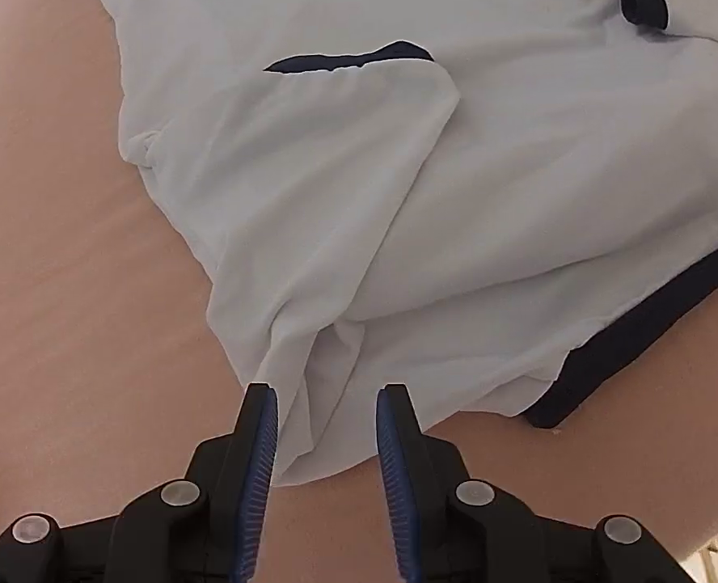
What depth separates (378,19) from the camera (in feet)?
0.756

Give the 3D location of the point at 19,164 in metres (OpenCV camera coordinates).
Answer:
(-0.238, -0.088, 0.284)

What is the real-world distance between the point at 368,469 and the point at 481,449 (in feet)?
0.131

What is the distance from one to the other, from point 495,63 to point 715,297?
0.130m

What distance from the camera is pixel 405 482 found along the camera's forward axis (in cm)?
8.0

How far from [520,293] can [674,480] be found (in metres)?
0.089

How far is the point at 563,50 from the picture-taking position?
0.184 metres

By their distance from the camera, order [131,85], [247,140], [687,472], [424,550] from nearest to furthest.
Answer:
[424,550] < [687,472] < [247,140] < [131,85]

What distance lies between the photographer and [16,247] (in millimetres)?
256

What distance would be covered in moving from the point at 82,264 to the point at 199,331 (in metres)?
0.090

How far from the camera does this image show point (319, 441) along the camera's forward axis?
0.163 m

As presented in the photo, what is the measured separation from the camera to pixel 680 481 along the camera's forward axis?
13.7 centimetres

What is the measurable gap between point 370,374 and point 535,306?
0.196 feet

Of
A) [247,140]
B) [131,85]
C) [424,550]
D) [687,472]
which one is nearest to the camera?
[424,550]

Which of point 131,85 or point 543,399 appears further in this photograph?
point 131,85

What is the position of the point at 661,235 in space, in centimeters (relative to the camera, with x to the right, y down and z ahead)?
(11.1, -1.9, 15.7)

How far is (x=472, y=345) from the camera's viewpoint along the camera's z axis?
0.529 feet

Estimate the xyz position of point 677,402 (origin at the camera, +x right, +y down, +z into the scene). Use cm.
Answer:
(11.2, 4.0, 14.7)

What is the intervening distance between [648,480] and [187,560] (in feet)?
0.486

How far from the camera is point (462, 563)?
0.066 m

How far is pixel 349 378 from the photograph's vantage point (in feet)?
0.536

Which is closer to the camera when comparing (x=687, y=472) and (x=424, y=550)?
(x=424, y=550)

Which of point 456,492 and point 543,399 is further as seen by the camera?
point 543,399
